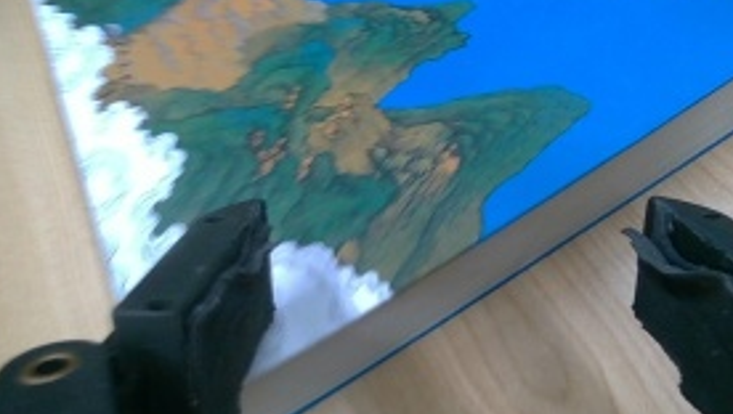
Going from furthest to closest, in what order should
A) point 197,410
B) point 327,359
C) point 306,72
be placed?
point 306,72 > point 327,359 > point 197,410

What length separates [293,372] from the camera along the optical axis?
10.7 centimetres

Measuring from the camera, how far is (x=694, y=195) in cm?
13.1

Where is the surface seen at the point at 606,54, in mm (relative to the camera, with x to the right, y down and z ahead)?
(49, -31, 114)

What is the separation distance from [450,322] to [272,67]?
0.236 ft

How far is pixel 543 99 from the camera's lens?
4.47 inches

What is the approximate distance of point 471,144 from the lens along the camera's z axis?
11.3 centimetres

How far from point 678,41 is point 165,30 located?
0.121m

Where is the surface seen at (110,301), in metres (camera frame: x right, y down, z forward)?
(-0.066, 0.024, 0.155)

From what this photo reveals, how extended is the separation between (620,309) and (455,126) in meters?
0.055

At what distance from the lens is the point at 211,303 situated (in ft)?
0.229

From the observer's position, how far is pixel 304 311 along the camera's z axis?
0.340ft

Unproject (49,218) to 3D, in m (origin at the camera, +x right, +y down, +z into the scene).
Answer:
(-0.091, 0.003, 0.173)

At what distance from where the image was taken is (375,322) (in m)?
0.108

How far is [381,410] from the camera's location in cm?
12.6

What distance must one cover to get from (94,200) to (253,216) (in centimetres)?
5.0

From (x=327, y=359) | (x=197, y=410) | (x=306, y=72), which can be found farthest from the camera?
(x=306, y=72)

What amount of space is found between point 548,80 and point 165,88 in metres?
0.088

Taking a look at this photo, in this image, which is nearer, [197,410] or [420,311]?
[197,410]

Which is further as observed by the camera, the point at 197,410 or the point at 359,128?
the point at 359,128

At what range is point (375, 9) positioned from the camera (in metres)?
0.138

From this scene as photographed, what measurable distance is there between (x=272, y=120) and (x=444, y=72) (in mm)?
39
